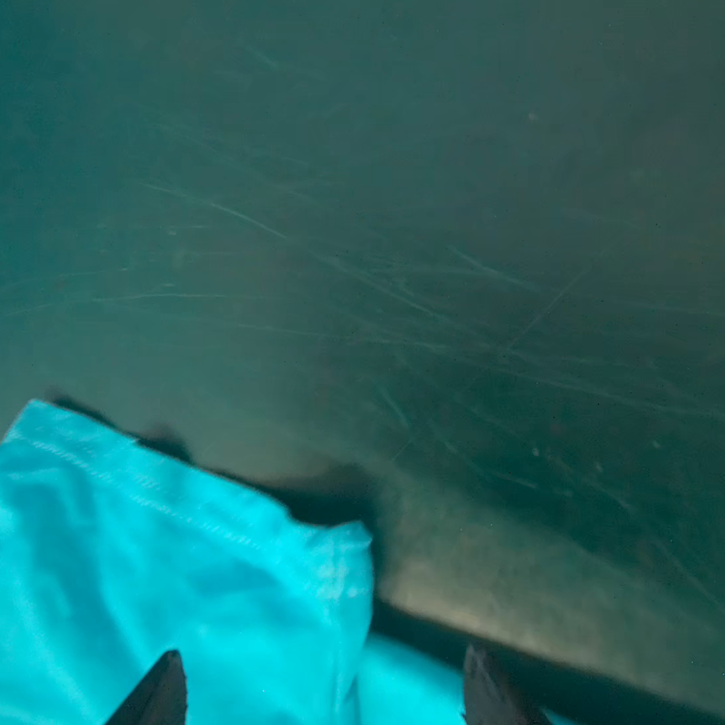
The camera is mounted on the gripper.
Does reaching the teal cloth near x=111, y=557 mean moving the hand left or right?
From what I can see, left.
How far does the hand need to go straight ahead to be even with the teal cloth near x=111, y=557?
6.5 cm ahead.
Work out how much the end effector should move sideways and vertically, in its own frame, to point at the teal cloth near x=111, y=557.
It's 8.1 cm to the left and 4.4 cm down in the gripper's frame.
